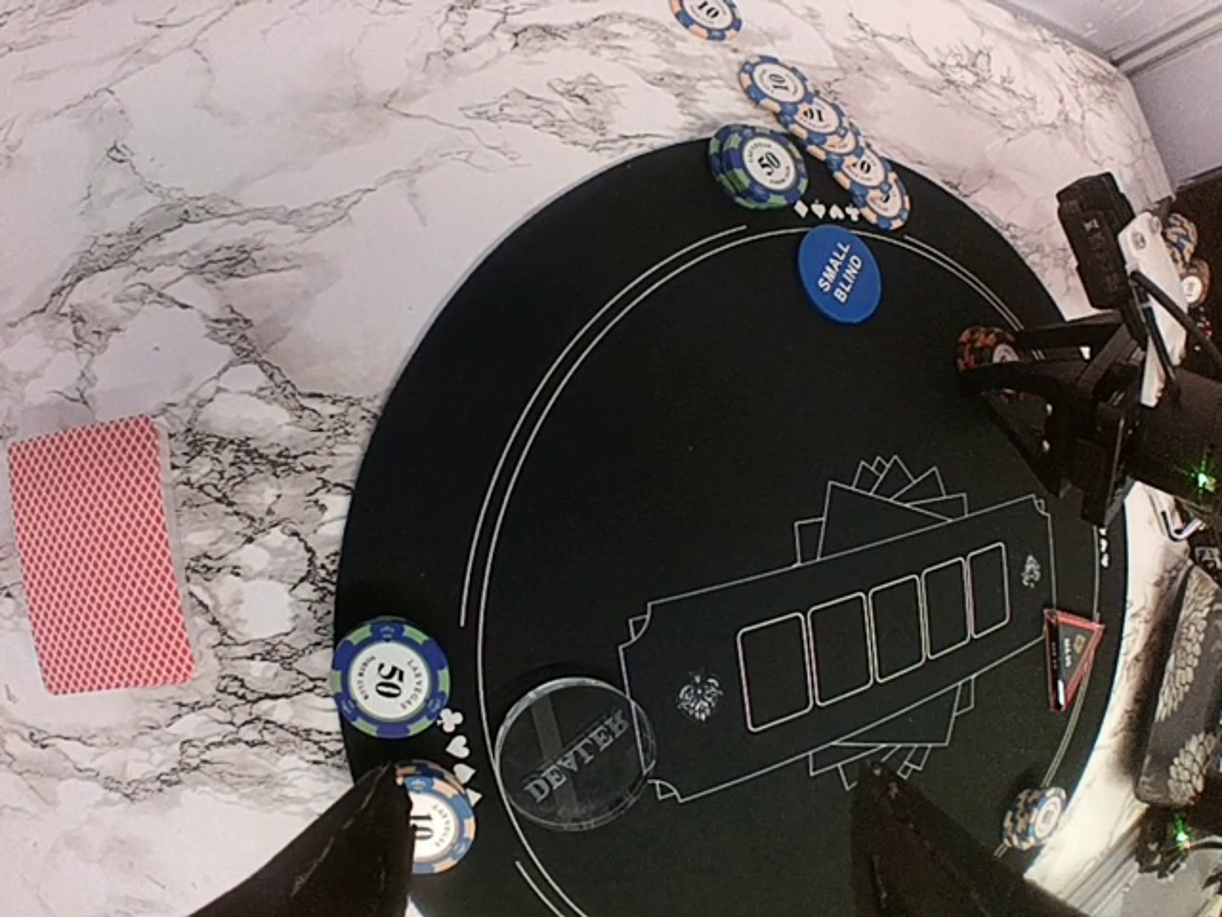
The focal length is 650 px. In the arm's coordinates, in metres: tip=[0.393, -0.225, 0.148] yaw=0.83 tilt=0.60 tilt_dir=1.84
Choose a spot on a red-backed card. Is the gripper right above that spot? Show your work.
Red-backed card: pixel (104, 600)
Spot straight below the gripper: (498, 646)
Error right in the picture ≈ -0.141 m
Error up in the picture ≈ 0.018 m
Picture right, in the arm's axes = (cos(yaw), sin(yaw)) = (cos(0.83), sin(0.83)) = (0.675, 0.738)
Picture up, in the arm's axes = (-sin(yaw), cos(yaw)) = (-0.738, 0.675)
Move = error right × picture right + error up × picture up = -0.141 × (0.675, 0.738) + 0.018 × (-0.738, 0.675) = (-0.108, -0.092) m
Target = tip + move = (0.393, -0.225) + (-0.108, -0.092) = (0.285, -0.317) m
Length of the move = √((-0.108)² + (-0.092)²) = 0.142 m
Lined up (within 0.02 m)? 0.142 ≥ 0.02, so no
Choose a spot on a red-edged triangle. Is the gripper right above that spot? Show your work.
Red-edged triangle: pixel (1072, 639)
Spot straight below the gripper: (498, 646)
Error right in the picture ≈ 0.340 m
Error up in the picture ≈ -0.039 m
Picture right, in the arm's axes = (cos(yaw), sin(yaw)) = (cos(0.83), sin(0.83)) = (0.675, 0.738)
Picture up, in the arm's axes = (-sin(yaw), cos(yaw)) = (-0.738, 0.675)
Move = error right × picture right + error up × picture up = 0.340 × (0.675, 0.738) + (-0.039) × (-0.738, 0.675) = (0.258, 0.225) m
Target = tip + move = (0.393, -0.225) + (0.258, 0.225) = (0.651, 0.000) m
Length of the move = √(0.258² + 0.225²) = 0.342 m
Lined up (within 0.02 m)? 0.342 ≥ 0.02, so no
